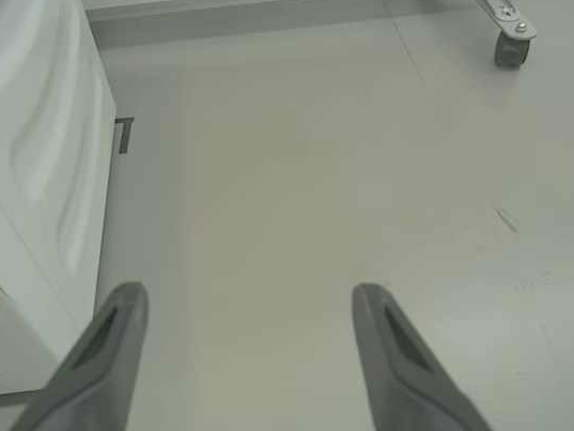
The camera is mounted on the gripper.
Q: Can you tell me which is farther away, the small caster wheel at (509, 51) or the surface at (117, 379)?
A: Out of the small caster wheel at (509, 51) and the surface at (117, 379), the one further from the camera is the small caster wheel at (509, 51).
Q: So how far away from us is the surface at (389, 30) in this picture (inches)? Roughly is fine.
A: The camera sees the surface at (389, 30) at a depth of 38in.
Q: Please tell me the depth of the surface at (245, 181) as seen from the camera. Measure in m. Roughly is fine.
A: The surface at (245, 181) sits 0.71m from the camera.
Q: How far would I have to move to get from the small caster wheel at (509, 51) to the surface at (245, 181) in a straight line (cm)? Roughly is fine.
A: As the crow flies, the small caster wheel at (509, 51) to the surface at (245, 181) is 45cm.
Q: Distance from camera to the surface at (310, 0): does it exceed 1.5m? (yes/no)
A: No
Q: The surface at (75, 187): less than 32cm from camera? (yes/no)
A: No
